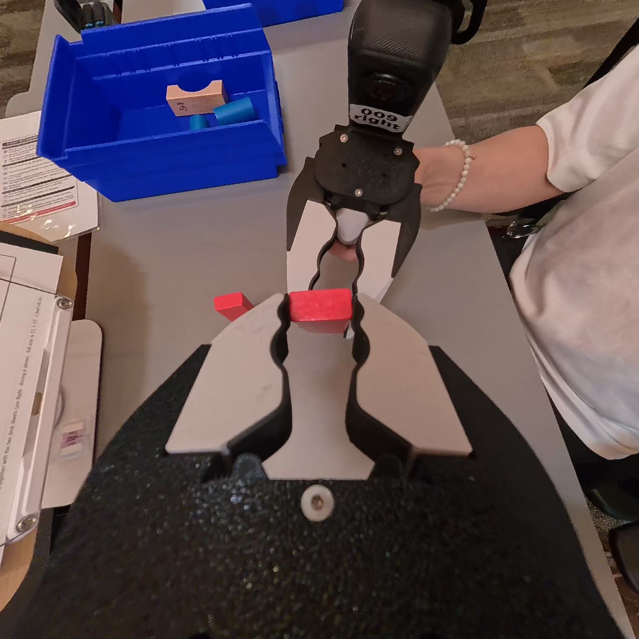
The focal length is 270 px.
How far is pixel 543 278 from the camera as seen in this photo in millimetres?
364

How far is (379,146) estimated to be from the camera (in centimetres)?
19.3

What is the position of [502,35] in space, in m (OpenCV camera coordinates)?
(1.002, -1.558, 1.469)

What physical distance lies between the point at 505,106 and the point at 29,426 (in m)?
1.997

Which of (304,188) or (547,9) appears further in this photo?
(547,9)

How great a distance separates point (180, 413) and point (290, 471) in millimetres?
289

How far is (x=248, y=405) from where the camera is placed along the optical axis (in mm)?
72

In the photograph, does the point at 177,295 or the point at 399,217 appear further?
the point at 177,295

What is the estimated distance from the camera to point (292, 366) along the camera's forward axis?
346 mm

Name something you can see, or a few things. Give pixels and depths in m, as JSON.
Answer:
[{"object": "wooden arch block", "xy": [195, 98], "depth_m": 0.431}, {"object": "blue bin", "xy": [162, 162], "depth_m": 0.357}]

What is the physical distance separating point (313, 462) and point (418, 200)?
0.293 m

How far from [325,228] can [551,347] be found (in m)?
0.347

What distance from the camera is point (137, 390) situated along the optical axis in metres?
0.347

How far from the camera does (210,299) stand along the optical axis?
374 mm

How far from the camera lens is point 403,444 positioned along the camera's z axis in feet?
0.206

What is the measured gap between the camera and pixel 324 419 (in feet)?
1.073

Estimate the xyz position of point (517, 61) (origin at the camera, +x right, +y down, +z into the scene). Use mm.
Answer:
(1045, -1363, 1416)

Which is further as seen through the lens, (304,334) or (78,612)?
(304,334)
